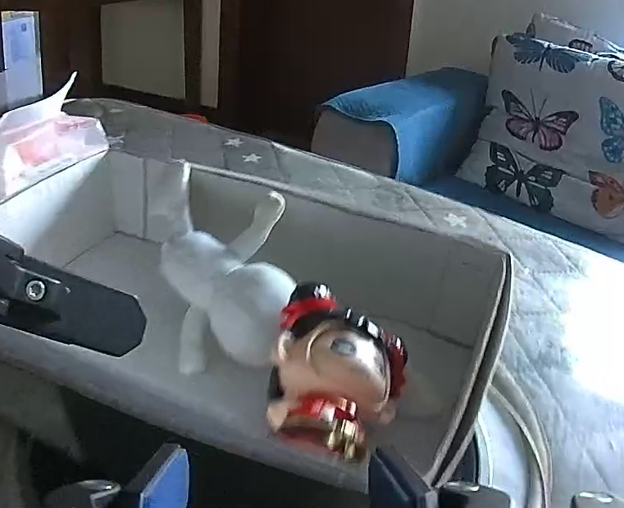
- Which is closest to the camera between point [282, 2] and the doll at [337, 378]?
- the doll at [337, 378]
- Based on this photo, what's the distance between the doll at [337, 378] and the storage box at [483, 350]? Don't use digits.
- six centimetres
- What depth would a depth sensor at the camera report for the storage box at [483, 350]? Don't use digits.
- twenty-six centimetres
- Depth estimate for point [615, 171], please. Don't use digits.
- one hundred thirty-six centimetres
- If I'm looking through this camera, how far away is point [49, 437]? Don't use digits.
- twenty-five centimetres
